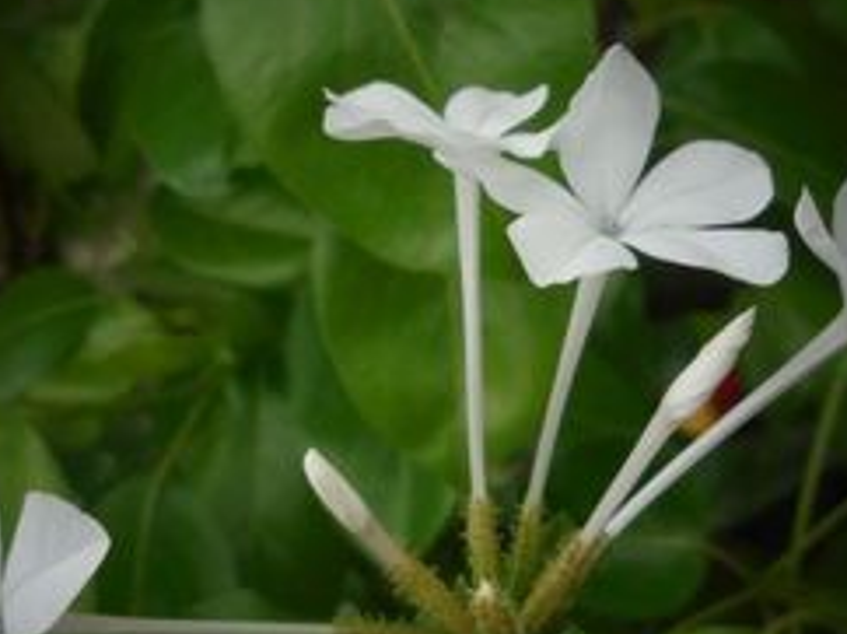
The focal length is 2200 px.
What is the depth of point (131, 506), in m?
0.231
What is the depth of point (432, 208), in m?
0.194
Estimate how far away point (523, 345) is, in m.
0.199
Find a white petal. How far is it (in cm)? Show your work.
Position in the image: (610, 131)
Edge pixels: (593, 211), (624, 50)
Span in the image = √((624 - 593)² + (211 - 50)²) = 164 px
Physical span ≈ 1.2 cm
Depth = focal length × physical span / span in the image = 2200 × 1.2 / 164 = 16.1 cm
